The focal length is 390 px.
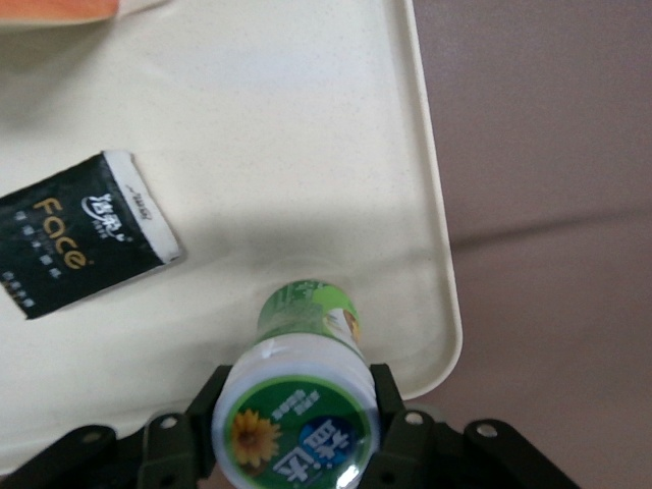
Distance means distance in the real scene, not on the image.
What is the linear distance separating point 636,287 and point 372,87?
172 millimetres

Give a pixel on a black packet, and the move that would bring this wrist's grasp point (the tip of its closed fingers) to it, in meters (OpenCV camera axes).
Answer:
(76,237), offset (-0.099, -0.056, 0.012)

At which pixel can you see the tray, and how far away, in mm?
(307, 133), 184 mm

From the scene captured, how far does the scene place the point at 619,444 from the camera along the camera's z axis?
22.8 centimetres

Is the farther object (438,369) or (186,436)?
(438,369)

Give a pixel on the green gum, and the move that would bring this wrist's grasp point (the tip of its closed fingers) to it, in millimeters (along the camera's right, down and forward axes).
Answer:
(297, 409), offset (0, -2, -33)

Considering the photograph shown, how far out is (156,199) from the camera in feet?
0.63

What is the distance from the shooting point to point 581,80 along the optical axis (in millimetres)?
179

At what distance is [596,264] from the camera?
7.90 inches

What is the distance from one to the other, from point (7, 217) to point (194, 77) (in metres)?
0.10

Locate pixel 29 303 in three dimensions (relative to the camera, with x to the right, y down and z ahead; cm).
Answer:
(-13.7, 2.6, 17.6)

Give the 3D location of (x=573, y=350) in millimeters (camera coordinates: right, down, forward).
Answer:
(133, 58, 213)

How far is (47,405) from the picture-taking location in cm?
22.1

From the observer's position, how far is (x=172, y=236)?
0.19 m

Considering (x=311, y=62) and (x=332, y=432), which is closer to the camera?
(x=332, y=432)

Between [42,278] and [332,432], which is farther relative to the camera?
[42,278]

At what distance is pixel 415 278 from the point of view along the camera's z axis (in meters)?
0.20

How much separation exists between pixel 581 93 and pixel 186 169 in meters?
0.19

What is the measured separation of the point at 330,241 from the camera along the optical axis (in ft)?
0.65

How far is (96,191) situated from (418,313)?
0.529ft
